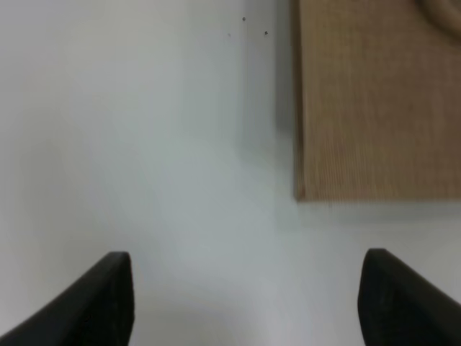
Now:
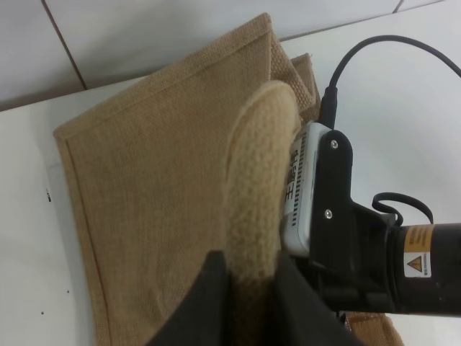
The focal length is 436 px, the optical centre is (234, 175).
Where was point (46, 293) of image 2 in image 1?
out of view
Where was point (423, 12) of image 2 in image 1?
out of view
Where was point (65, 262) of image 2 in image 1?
out of view
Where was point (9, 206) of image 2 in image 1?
out of view
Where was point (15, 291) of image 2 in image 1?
out of view
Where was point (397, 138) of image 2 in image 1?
out of view
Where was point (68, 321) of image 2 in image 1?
out of view
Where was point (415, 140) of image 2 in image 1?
out of view
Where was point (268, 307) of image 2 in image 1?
on the gripper
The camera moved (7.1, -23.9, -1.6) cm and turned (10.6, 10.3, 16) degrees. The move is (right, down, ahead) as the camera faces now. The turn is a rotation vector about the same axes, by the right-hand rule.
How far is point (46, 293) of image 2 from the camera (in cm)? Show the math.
Same point in image 1: out of view, so can't triangulate
Estimated depth ≈ 40.8 cm
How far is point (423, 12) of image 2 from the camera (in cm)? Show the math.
Same point in image 1: out of view, so can't triangulate
Estimated depth ≈ 54.3 cm
